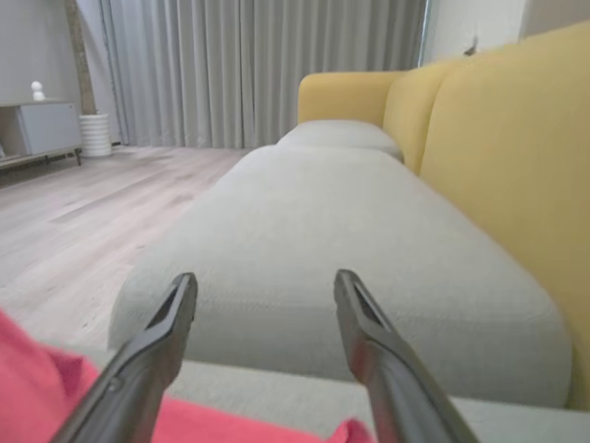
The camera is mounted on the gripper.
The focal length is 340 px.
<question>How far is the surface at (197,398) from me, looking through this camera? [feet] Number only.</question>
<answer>0.7</answer>
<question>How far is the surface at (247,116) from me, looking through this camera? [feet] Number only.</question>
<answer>11.4</answer>
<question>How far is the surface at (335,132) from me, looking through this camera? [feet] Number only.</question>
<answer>6.0</answer>
